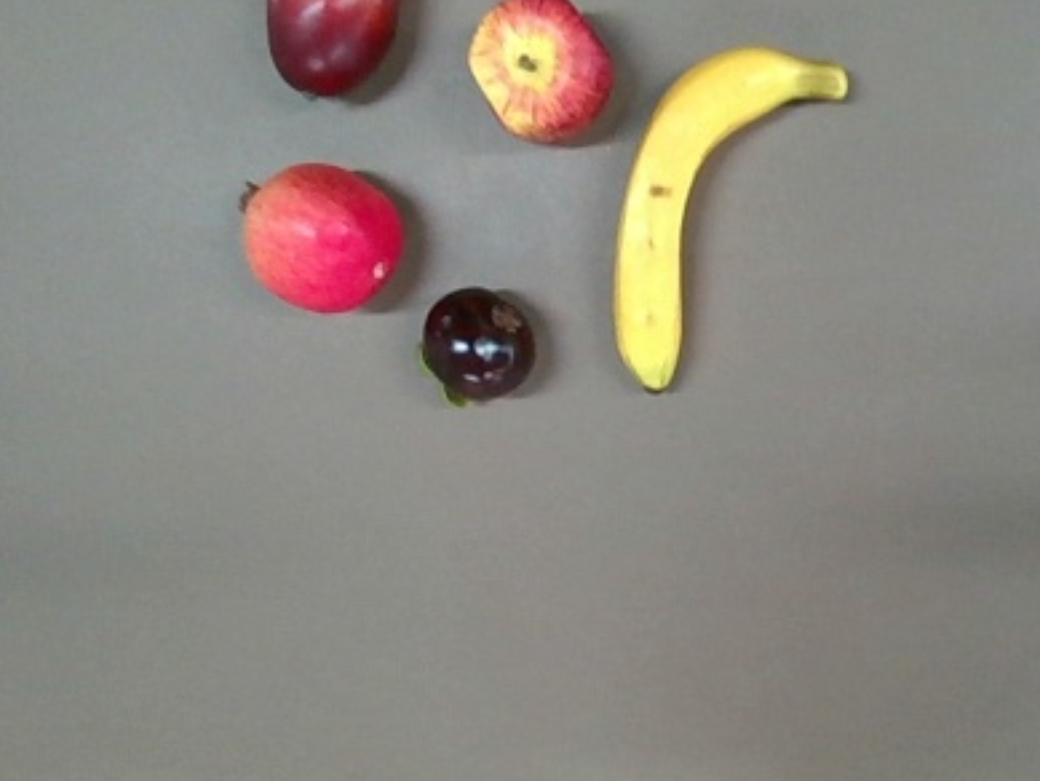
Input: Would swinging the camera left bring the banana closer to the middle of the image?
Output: No.
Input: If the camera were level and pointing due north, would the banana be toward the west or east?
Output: East.
